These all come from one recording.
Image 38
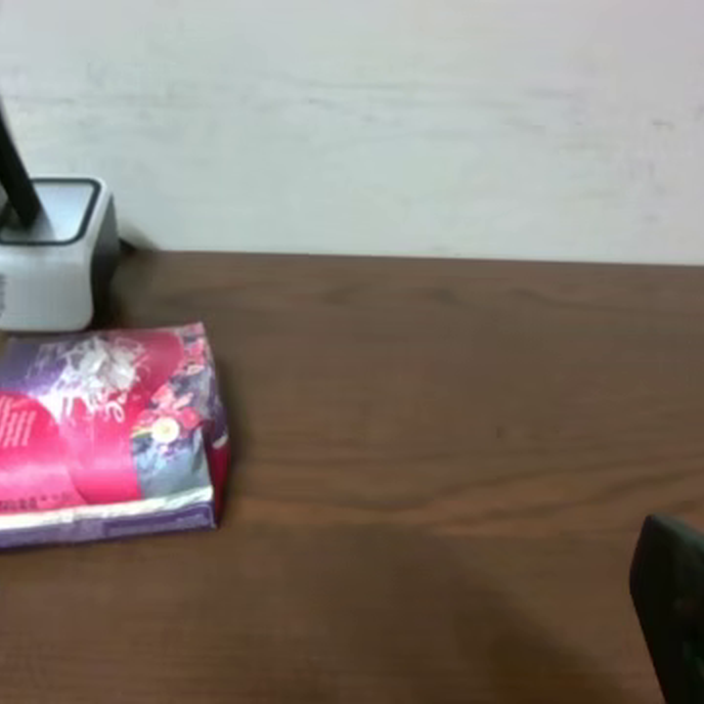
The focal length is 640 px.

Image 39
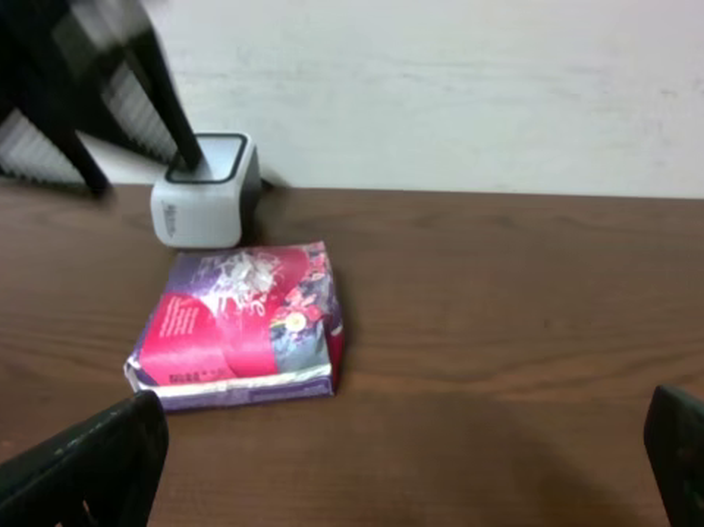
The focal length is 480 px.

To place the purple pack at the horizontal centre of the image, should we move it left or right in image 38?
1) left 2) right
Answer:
2
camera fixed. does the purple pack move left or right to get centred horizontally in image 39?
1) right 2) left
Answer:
1
